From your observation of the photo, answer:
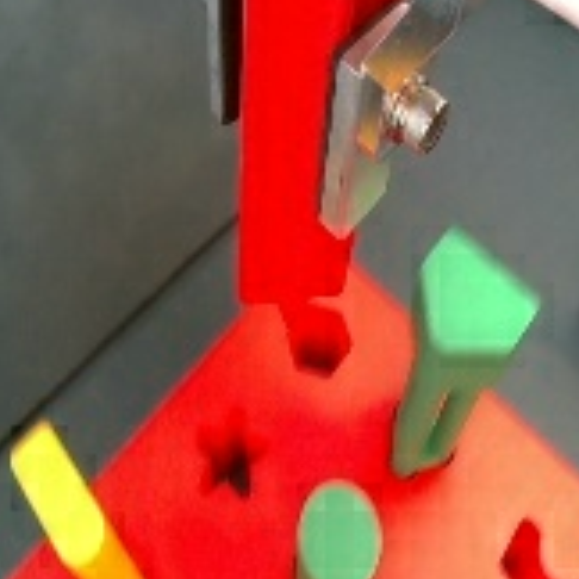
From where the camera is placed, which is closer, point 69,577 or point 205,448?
point 69,577

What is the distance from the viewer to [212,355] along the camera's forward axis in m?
0.315

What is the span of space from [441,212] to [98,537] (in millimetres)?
325

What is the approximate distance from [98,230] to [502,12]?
410mm

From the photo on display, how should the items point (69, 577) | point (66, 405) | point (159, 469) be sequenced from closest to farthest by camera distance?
point (69, 577) < point (159, 469) < point (66, 405)

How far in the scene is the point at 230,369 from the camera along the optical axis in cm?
31.2

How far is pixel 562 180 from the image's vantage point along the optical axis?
44.4 centimetres

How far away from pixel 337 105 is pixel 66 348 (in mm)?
285

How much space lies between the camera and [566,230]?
423mm

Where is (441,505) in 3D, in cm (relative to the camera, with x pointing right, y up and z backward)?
(7.4, -7.9, -28.2)

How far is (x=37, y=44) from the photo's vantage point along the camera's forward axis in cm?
33.1

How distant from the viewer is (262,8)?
130 millimetres

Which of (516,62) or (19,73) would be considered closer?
(19,73)

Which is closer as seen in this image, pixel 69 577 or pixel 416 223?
pixel 69 577

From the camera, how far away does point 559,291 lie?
0.399 metres

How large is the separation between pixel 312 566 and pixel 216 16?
0.158m

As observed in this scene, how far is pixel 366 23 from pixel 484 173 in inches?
13.57

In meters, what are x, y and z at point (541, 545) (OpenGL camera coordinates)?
(0.119, -0.091, -0.275)

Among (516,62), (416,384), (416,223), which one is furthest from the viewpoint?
(516,62)

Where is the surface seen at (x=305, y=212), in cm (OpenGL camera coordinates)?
(0.5, 1.7, -16.7)

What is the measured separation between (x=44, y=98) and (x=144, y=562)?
21.6 cm

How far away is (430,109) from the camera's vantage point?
0.379 feet

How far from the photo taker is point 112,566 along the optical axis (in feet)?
0.619
